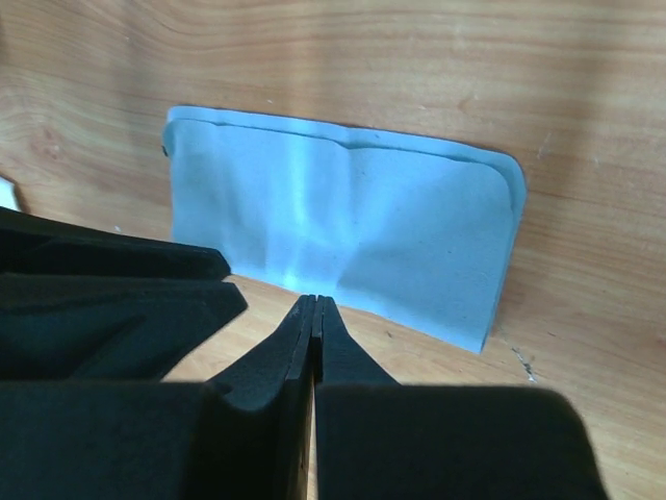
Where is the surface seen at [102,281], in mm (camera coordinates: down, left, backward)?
(10, 70, -135)

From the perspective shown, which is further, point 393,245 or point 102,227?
point 102,227

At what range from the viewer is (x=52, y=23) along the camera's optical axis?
191 millimetres

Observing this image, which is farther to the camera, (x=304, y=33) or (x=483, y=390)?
(x=304, y=33)

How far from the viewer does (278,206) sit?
0.567 feet

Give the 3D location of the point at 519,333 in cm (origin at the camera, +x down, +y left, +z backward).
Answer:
(2.8, -6.2, -14.7)

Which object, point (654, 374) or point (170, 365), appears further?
point (170, 365)

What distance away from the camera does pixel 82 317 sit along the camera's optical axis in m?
0.131

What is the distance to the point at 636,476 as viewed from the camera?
0.147 metres

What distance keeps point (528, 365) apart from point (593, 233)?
0.051 metres

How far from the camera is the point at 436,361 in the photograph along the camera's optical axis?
168mm

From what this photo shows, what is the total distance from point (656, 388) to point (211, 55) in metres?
0.181

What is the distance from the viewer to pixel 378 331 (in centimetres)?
17.6

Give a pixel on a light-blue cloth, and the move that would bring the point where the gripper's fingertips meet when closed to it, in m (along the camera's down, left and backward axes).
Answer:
(356,234), offset (-0.024, -0.014, -0.011)

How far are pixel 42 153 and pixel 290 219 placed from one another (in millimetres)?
157

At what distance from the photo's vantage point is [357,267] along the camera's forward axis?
0.166m

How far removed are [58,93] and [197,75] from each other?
9.0cm

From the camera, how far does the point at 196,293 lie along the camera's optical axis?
0.150m
